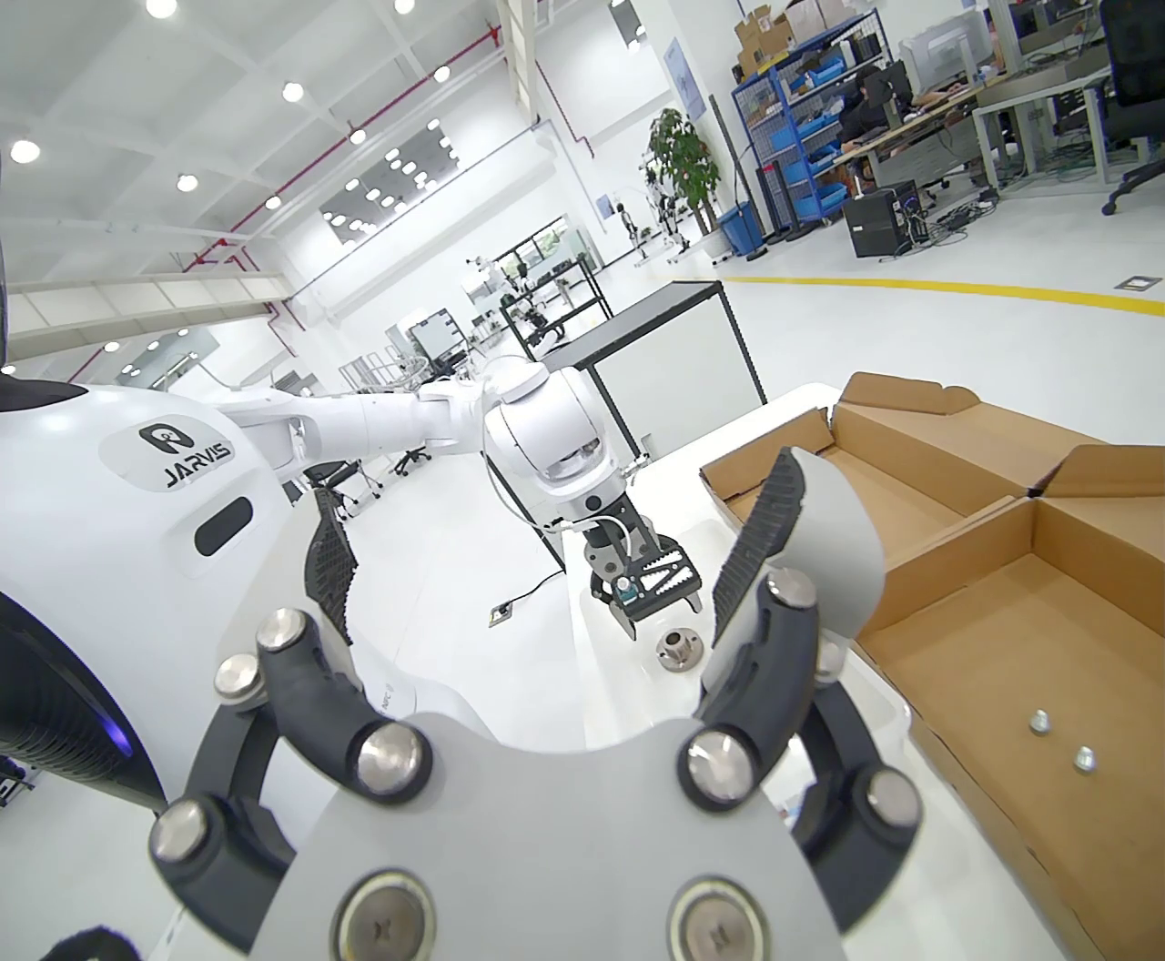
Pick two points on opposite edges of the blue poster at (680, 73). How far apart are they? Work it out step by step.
Physical size: about 67.2 cm
Opposite edges: (669, 45), (699, 117)
Apparent size = sqrt((699 - 669)^2 + (117 - 45)^2) = 78 px
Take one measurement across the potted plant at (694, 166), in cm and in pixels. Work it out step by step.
Physical size: about 42.8 cm
Opposite edges: (671, 181), (710, 156)
Apparent size = sqrt((710 - 671)^2 + (181 - 156)^2) = 46 px
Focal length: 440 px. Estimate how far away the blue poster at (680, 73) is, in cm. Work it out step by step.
Depth = focal length * physical size / apparent size = 440 * 67.2 / 78 = 379.1 cm
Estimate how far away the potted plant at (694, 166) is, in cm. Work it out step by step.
Depth = focal length * physical size / apparent size = 440 * 42.8 / 46 = 409.4 cm
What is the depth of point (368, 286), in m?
6.146
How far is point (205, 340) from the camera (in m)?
5.826
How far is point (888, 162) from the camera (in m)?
3.002
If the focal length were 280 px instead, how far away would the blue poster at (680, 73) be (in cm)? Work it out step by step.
Depth = focal length * physical size / apparent size = 280 * 67.2 / 78 = 241.2 cm
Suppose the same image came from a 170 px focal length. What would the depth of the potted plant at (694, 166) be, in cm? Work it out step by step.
Depth = focal length * physical size / apparent size = 170 * 42.8 / 46 = 158.2 cm
